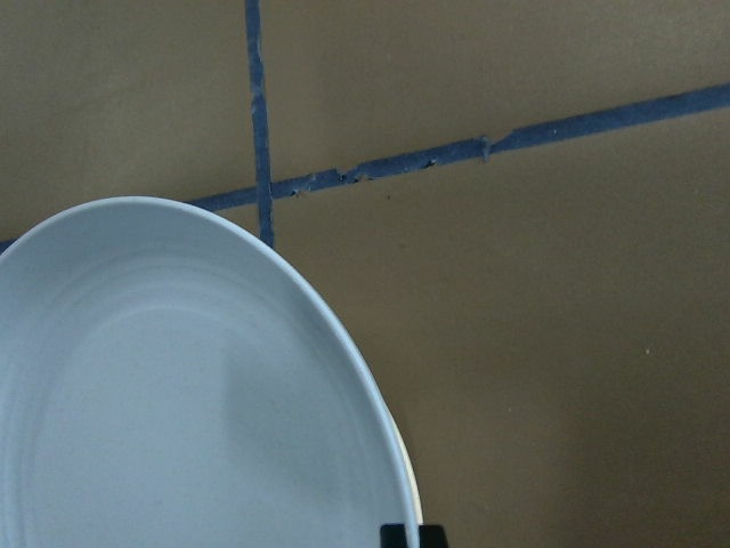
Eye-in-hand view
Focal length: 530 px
Q1. Distance from camera to point 341,314: does it exceed 10 cm? (yes/no)
A1. yes

Q2. Is the separation between point 633,483 and the camera under 10 cm? (yes/no)
A2. no

Q3. How far away does point 74,388 sit from the point where this was shot? A rough figure will do.
A3. about 22 cm

Q4. Guess how far point 688,251 is from the lens. A rough figure will do.
A4. about 22 cm

Q5. How much distance separates the camera from point 676,59? A rough figure will do.
A5. about 22 cm

Q6. Estimate the camera's range to point 151,420. A rough figure will do.
A6. about 21 cm

Q7. Is point 13,422 more distant from the camera than 40 cm? (yes/no)
A7. no

Q8. What's the length of the vector from point 633,483 to point 74,388? A rough figure will do.
A8. about 23 cm

